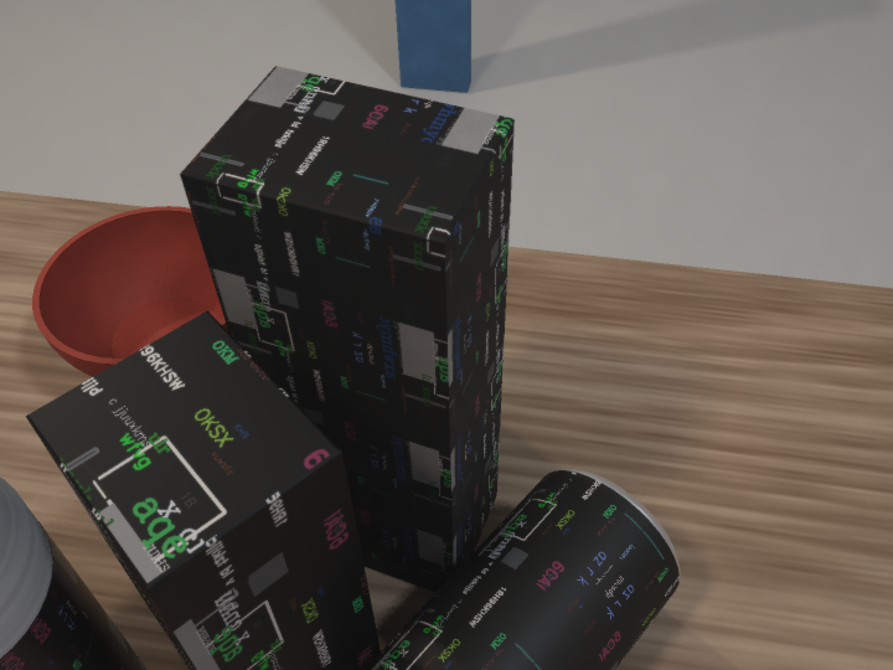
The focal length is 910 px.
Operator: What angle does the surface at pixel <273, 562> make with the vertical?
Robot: 0°.
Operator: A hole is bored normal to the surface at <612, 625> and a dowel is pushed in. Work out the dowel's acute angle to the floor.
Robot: 37°.
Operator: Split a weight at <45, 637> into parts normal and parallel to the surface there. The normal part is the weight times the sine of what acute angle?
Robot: 0°.
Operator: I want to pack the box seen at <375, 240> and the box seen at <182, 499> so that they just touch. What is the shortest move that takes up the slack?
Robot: 1.2 cm.
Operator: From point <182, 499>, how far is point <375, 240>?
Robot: 7.9 cm.
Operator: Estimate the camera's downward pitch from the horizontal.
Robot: 50°.
